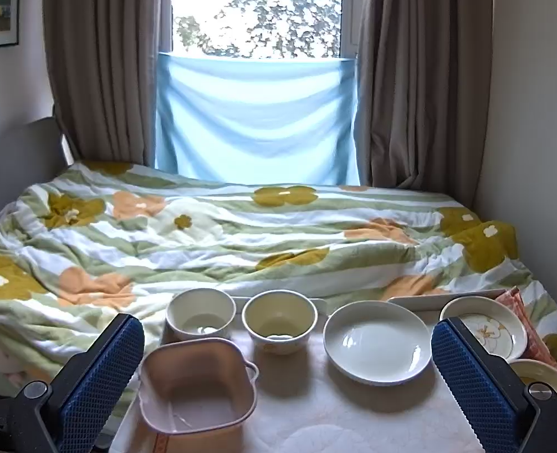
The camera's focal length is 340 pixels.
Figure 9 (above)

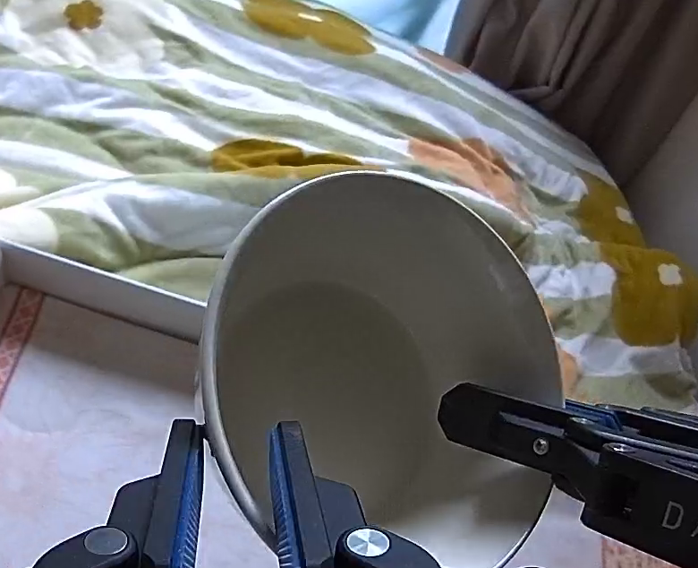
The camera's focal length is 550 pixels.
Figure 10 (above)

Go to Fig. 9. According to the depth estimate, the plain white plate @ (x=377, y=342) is 0.532m from the camera.
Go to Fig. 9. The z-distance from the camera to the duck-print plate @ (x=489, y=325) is 0.535m.
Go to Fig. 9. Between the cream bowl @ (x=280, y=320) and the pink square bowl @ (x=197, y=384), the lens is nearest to the pink square bowl.
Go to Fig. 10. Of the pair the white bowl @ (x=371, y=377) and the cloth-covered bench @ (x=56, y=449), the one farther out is the cloth-covered bench.
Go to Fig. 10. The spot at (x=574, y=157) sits 1.171m from the camera.
